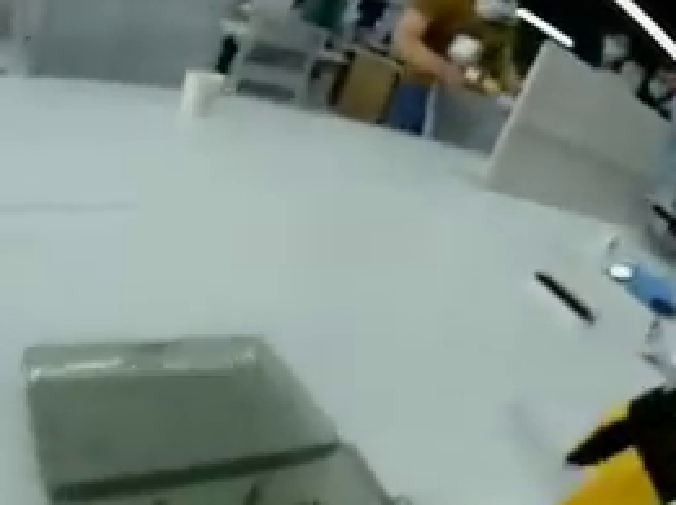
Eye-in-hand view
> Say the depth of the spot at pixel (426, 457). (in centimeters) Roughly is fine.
36
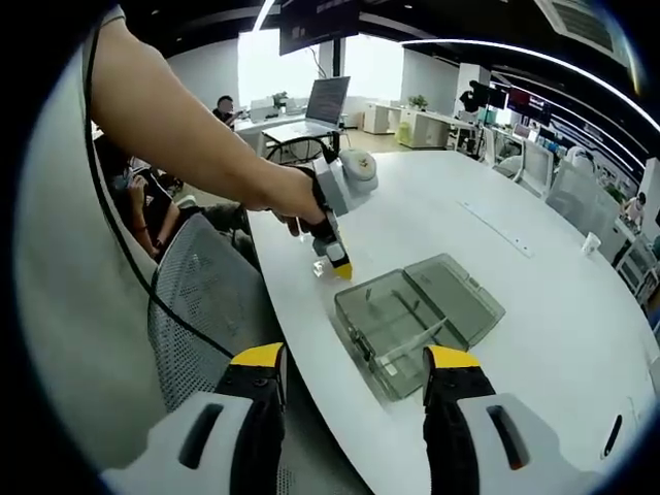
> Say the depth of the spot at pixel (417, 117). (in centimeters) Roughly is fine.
315
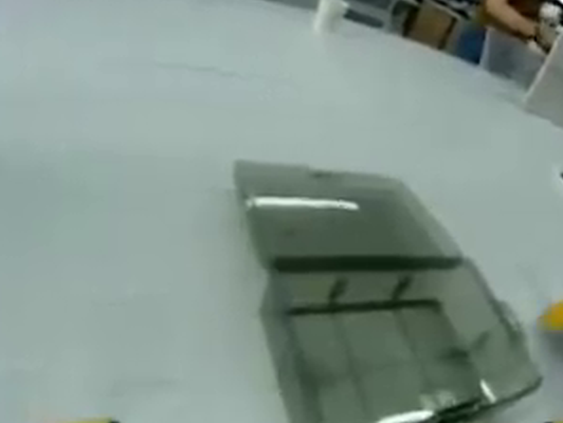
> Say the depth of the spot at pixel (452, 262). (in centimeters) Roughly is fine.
28
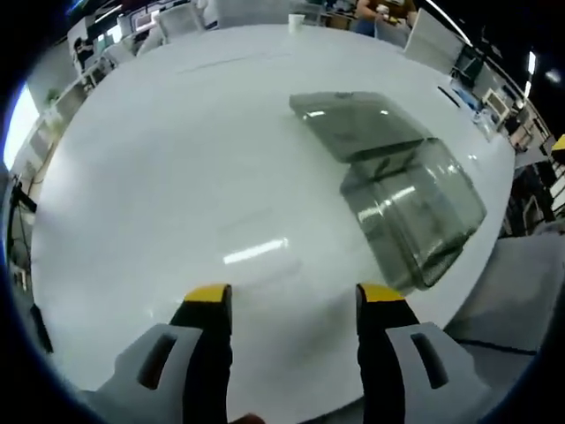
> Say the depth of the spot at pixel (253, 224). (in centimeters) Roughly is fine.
15
